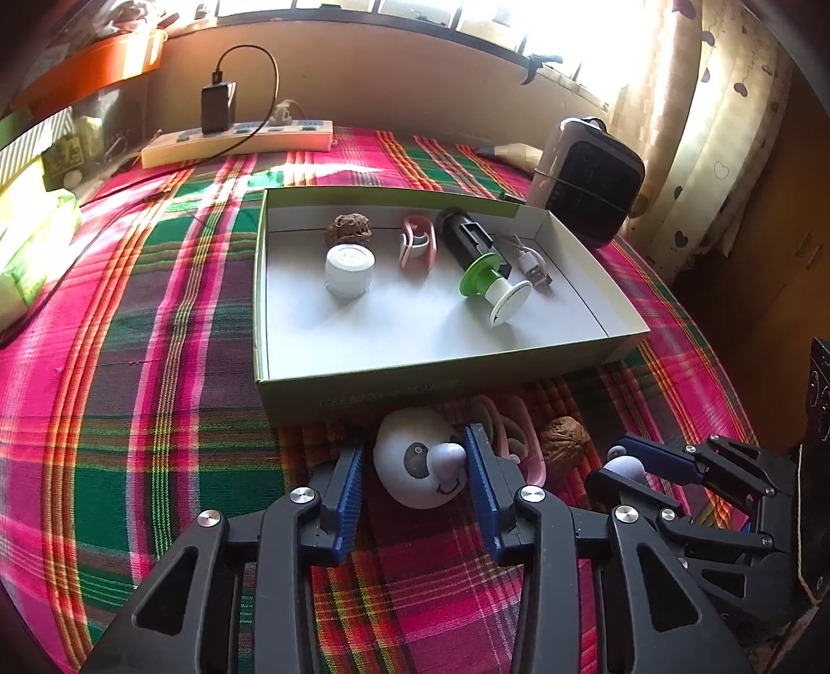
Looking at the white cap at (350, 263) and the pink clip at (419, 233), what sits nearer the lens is the white cap.
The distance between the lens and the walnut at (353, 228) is 18 cm.
